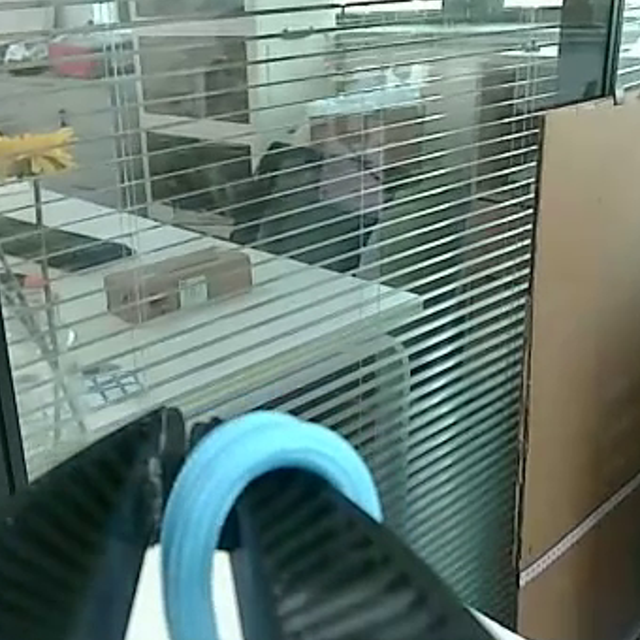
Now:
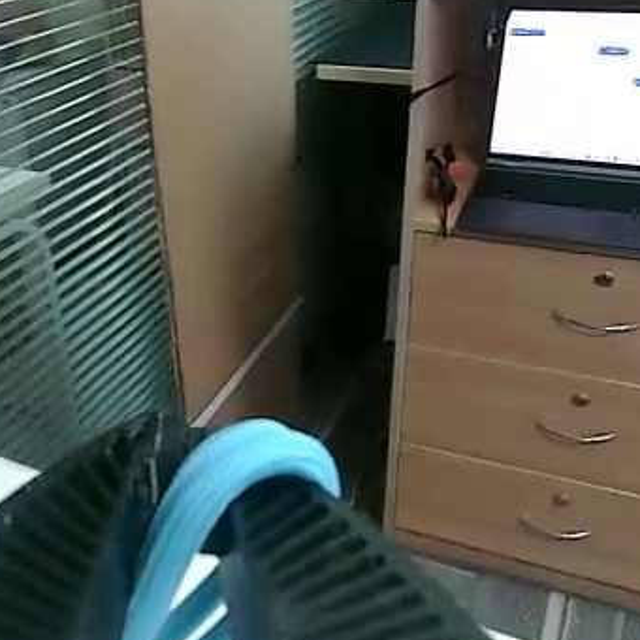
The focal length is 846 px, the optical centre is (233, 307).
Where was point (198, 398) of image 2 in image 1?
[535, 545]
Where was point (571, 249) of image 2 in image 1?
out of view
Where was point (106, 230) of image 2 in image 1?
[467, 359]
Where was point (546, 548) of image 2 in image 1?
out of view
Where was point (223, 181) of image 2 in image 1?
[592, 326]
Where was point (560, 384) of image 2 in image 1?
out of view
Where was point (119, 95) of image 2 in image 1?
[502, 230]
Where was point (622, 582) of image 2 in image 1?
out of view
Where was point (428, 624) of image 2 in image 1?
on the gripper
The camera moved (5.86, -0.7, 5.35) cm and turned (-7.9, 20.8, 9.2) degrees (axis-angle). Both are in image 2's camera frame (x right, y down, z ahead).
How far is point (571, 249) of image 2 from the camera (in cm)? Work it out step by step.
In image 1: out of view, so can't triangulate
Depth: about 122.0 cm
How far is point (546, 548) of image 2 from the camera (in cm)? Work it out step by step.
In image 1: out of view, so can't triangulate
Depth: about 147.4 cm
